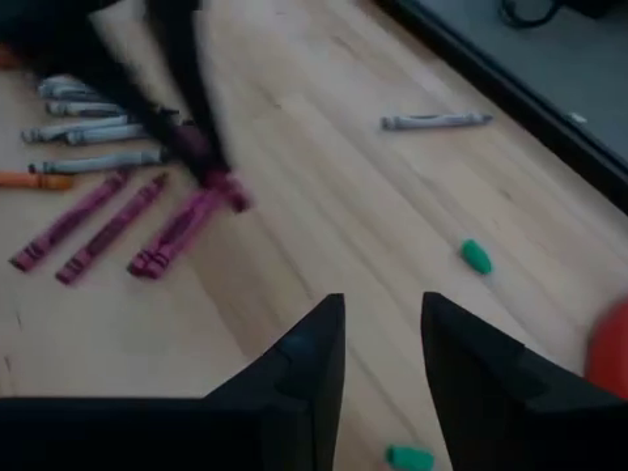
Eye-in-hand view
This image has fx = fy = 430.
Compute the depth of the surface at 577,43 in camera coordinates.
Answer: Its depth is about 1889mm.
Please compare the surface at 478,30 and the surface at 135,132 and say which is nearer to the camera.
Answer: The surface at 135,132 sits closer.
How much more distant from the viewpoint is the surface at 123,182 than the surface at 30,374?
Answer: The gap is 66mm.
